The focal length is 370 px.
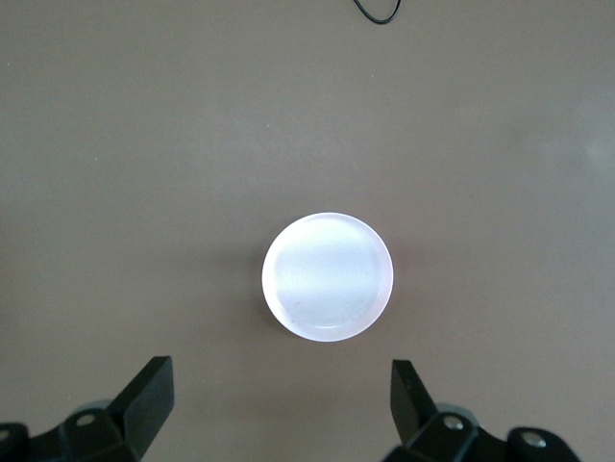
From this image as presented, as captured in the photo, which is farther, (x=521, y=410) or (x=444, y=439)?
(x=521, y=410)

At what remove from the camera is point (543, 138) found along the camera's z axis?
0.537 m

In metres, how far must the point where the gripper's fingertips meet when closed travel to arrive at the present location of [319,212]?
0.379

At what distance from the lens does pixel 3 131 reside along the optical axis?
49.7 centimetres

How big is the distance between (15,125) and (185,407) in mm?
460

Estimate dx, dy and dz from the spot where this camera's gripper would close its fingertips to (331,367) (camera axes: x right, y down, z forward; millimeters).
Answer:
(43, 141, 392)

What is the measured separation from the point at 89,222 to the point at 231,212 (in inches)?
7.76

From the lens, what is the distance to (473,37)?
1.696 ft

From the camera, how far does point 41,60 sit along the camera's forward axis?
1.609 feet

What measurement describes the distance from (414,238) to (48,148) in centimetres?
52.5

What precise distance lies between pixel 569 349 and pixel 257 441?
0.503 meters

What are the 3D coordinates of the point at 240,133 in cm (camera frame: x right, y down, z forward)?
(-9.6, -13.7, 51.4)

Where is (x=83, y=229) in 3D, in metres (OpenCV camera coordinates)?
(-0.317, -0.004, 0.516)

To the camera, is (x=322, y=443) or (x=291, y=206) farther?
(x=322, y=443)

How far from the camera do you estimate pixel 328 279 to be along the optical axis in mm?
540

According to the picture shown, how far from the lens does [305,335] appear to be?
21.00 inches

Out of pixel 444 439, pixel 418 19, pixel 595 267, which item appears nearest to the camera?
pixel 444 439

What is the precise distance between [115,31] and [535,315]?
2.382 feet

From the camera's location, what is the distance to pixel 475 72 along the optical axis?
522 mm

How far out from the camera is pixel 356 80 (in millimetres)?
515

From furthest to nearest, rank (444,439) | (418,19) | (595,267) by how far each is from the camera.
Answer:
(595,267) → (418,19) → (444,439)

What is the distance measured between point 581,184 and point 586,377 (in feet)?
0.995

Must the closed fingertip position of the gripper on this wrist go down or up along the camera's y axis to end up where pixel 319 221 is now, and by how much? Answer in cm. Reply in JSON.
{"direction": "up", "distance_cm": 7.5}

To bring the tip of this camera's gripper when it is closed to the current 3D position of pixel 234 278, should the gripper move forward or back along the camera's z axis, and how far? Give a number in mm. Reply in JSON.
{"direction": "forward", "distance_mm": 371}

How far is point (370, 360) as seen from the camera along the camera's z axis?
0.558m

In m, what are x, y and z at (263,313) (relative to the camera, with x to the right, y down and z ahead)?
(-0.067, 0.117, 0.542)

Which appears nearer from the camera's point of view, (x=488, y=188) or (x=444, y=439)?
(x=444, y=439)
